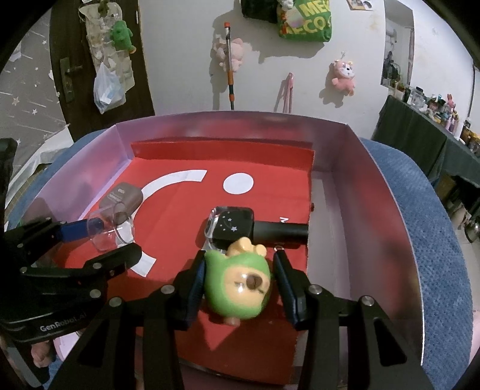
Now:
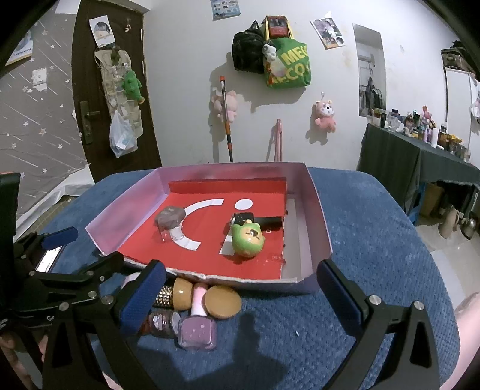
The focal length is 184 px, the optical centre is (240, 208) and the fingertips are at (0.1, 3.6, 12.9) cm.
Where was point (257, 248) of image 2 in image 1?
[256, 311]
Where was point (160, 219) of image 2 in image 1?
[102, 208]
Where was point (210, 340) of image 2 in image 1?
out of view
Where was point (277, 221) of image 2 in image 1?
[297, 233]
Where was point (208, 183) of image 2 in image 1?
[187, 143]
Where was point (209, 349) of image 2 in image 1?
out of view
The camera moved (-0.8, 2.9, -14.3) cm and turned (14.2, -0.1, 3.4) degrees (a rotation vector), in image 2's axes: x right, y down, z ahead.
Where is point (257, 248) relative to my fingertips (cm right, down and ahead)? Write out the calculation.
Match in image 1: (256, 311)
Lens distortion: noticeable, but triangulation still works here
Corrected for the turn = (256, 311) rotated by (-14.2, 0.1, -3.4) degrees = (268, 381)
Disparity in y = 381 - 248 = 133 px
Pixels from centre = 381 - 208 = 173 px
Depth = (focal length · move down - pixels from centre · move ahead) / disparity = (184 · 2.9 - 173 · (-14.3)) / 133 = (533.6 - (-2473.9)) / 133 = 3007.5 / 133 = 22.6 cm
Right of the camera = (x - centre x) · depth / focal length = (257 - 240) · 22.6 / 184 = 2.1 cm
Down from the camera = (y - centre y) · depth / focal length = (248 - 208) · 22.6 / 184 = 4.9 cm
Offset = (right, down, depth) - fingertips = (2.1, 4.9, 22.6) - (0.1, 3.6, 12.9) = (2.0, 1.3, 9.7) cm
If I closed now, would that point be between the fingertips? no
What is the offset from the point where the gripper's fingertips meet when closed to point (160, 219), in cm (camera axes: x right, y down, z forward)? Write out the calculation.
Match in image 1: (102, 208)
Lens distortion: too large to triangulate
Depth ≈ 29.9 cm
Right of the camera ≈ -14.0 cm
Down from the camera ≈ 1.9 cm
Offset = (right, down, depth) - fingertips = (-14.0, 1.9, 29.9) - (0.1, 3.6, 12.9) = (-14.1, -1.7, 17.0) cm
If I closed now, would that point be between the fingertips? no
